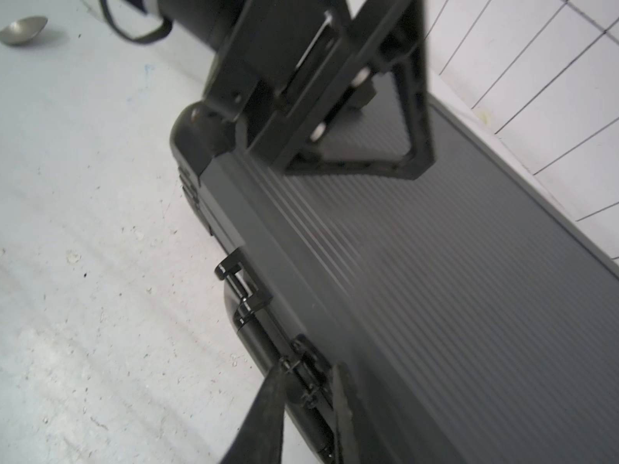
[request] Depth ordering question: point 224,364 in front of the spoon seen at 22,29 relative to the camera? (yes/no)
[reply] yes
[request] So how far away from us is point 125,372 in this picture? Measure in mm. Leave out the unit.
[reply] 180
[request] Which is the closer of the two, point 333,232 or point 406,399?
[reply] point 406,399
